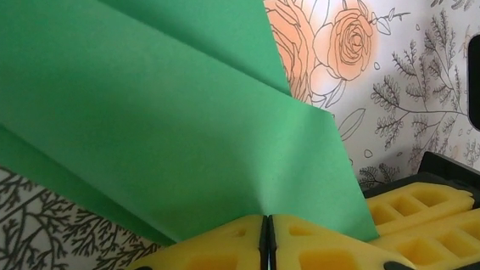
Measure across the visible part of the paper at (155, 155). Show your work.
Actual span ≈ 3.8 cm
Edge pixels: (131, 212), (200, 52)
Span in pixels = √((200 − 131)² + (212 − 52)²) = 174 px
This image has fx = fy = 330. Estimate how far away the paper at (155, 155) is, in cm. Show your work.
Depth = focal length × actual span / span in pixels = 330 × 3.8 / 174 = 7.2 cm
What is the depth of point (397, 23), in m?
0.140
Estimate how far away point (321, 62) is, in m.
0.111
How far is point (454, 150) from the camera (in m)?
0.212
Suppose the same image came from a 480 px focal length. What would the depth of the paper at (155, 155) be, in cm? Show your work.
Depth = focal length × actual span / span in pixels = 480 × 3.8 / 174 = 10.5 cm
